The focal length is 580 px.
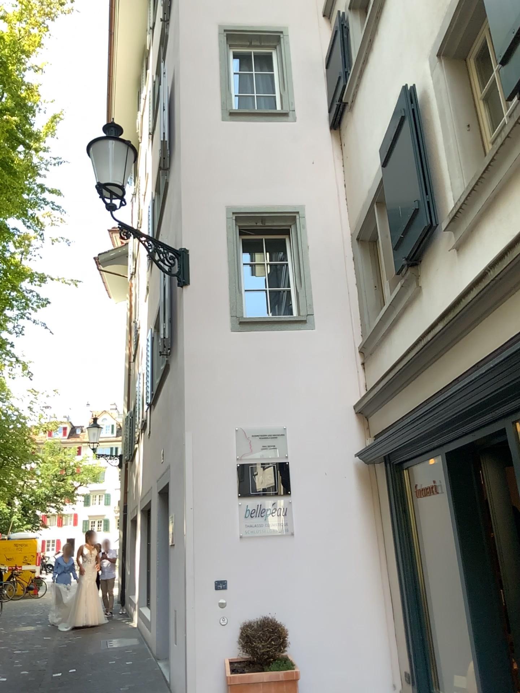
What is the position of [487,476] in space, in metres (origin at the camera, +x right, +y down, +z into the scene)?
(1.55, 0.90, 3.95)

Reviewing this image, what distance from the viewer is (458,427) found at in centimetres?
357

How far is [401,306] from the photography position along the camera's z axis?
455 cm

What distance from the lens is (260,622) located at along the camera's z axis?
4609mm

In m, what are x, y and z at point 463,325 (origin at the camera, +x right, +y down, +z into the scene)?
(1.20, -0.12, 3.44)

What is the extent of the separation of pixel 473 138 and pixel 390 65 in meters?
1.60

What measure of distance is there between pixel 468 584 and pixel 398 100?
3417 mm

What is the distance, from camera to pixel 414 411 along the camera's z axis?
3805mm

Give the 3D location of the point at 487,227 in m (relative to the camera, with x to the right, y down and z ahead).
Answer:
(1.19, -0.62, 3.05)

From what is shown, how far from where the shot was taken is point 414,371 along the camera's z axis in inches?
165

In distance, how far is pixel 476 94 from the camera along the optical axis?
3.48 meters

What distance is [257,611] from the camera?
493cm

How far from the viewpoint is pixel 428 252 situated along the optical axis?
158 inches

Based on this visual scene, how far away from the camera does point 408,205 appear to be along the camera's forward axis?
4164 mm
